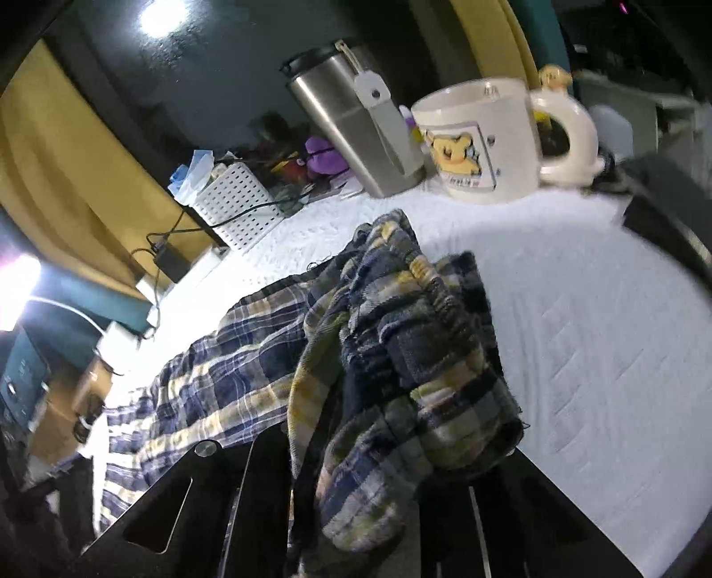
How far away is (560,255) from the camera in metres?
0.12

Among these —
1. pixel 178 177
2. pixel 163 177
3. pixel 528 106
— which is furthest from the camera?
pixel 163 177

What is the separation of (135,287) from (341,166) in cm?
44.2

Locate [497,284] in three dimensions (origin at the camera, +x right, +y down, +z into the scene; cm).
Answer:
(8.0, -1.2, 13.9)

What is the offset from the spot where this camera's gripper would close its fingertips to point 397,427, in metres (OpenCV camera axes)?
(0.010, -0.006, -0.065)

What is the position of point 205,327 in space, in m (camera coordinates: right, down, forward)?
(-0.179, 0.027, 0.298)

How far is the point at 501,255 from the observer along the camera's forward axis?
0.15 meters

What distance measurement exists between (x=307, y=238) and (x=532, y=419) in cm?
26.9

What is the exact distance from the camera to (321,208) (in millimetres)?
329

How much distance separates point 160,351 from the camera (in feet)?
1.13

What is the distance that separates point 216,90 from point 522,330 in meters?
0.54

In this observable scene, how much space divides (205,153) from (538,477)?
404 millimetres

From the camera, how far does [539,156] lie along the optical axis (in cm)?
14.6

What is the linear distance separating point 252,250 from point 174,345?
0.579ft

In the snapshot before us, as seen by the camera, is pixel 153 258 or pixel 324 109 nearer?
pixel 324 109

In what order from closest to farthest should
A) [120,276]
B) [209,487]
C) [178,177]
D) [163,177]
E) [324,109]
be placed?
[209,487] < [324,109] < [178,177] < [163,177] < [120,276]

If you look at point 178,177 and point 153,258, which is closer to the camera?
point 178,177

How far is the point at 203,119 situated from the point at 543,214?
511 millimetres

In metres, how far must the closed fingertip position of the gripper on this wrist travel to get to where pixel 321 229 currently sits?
0.20

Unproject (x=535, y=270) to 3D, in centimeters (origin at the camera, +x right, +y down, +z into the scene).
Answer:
(10.1, -2.0, 12.9)

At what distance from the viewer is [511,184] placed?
16.1cm

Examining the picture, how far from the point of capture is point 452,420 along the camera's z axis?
0.197 feet

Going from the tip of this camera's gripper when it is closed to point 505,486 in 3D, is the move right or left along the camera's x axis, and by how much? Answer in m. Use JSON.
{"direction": "right", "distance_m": 0.037}

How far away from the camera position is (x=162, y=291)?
0.44 m

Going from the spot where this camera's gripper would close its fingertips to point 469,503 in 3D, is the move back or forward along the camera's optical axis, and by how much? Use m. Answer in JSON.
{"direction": "back", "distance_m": 0.079}

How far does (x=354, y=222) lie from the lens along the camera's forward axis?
263mm

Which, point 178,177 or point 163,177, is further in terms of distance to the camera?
point 163,177
